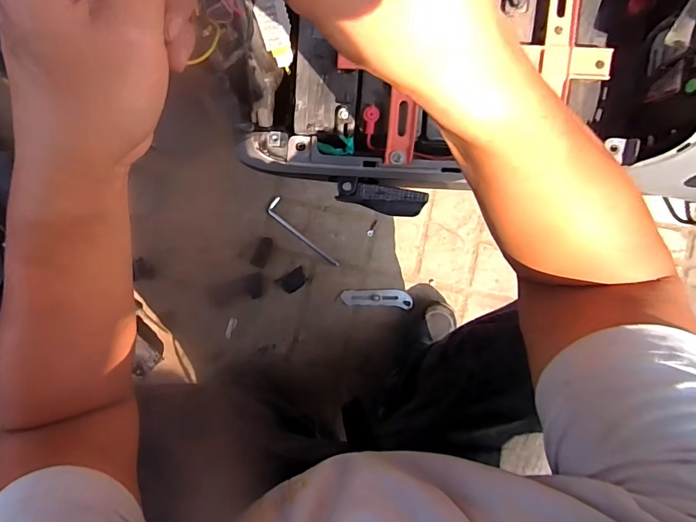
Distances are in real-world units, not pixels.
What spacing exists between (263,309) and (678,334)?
601mm

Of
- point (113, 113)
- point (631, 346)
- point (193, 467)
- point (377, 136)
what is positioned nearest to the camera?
point (113, 113)

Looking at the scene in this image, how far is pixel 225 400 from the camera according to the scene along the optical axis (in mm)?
712

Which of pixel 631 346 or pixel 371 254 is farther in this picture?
pixel 371 254

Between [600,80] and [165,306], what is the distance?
734 millimetres

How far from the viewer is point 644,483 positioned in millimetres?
197

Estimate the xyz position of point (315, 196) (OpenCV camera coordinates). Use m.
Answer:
(-0.066, -0.123, 0.749)

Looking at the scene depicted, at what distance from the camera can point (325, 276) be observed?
751 millimetres

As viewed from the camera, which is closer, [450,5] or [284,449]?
[450,5]

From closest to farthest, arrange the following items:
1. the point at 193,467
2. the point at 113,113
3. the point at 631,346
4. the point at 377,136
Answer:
the point at 113,113 < the point at 631,346 < the point at 377,136 < the point at 193,467

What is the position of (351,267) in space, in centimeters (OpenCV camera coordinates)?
(0.2, 1.2, 76.1)

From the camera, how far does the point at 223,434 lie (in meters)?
0.697

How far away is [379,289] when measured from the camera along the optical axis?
29.94 inches

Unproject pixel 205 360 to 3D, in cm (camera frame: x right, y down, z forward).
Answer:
(-27.3, 19.0, 71.9)

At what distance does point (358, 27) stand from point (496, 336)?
0.295 meters

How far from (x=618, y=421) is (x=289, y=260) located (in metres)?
0.588

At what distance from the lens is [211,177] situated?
2.292 feet

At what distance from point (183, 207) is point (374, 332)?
0.432m

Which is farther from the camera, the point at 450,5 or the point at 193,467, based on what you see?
the point at 193,467

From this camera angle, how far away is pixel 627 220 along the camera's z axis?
0.263 meters

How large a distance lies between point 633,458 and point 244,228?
0.632 m

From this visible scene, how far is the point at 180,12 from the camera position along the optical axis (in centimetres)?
17.4

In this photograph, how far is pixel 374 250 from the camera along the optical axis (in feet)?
2.521
